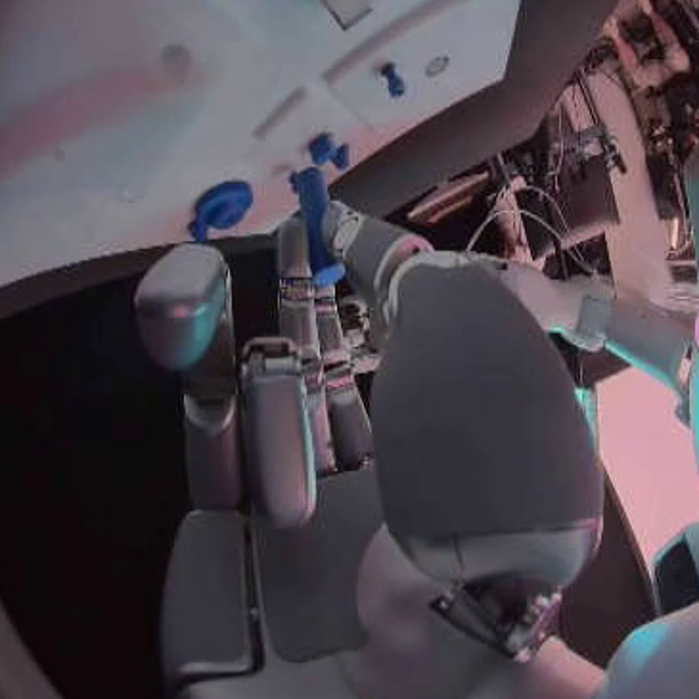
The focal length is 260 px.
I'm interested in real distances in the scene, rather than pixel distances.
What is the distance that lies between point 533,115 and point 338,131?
0.432m

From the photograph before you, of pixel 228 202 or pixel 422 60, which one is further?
pixel 228 202

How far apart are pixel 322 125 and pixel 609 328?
1.759ft

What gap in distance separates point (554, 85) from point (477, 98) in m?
0.163

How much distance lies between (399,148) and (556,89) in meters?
0.290

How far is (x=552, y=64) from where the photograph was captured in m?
0.172

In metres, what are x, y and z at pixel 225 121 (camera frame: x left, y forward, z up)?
(0.091, 0.140, 0.122)

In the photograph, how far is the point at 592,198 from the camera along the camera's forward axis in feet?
2.970

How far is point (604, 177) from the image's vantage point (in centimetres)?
82.0

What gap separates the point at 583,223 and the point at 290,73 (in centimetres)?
166.6

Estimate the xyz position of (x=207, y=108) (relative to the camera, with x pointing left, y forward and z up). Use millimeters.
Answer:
(94, 120, 116)

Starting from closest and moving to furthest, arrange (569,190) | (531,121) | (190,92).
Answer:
1. (190,92)
2. (531,121)
3. (569,190)

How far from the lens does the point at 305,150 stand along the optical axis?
21.9 centimetres

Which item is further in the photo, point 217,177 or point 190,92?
point 217,177

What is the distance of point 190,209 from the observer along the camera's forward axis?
21.6cm

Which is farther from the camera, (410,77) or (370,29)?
(410,77)

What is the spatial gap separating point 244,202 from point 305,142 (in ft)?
0.257

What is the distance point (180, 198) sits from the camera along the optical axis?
0.190m

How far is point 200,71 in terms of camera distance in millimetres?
93

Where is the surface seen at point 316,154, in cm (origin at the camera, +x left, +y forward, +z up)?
(3.3, 20.4, 13.9)

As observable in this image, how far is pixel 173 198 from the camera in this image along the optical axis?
0.601ft

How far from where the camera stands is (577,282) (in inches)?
13.86

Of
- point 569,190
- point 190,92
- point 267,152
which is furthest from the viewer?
point 569,190
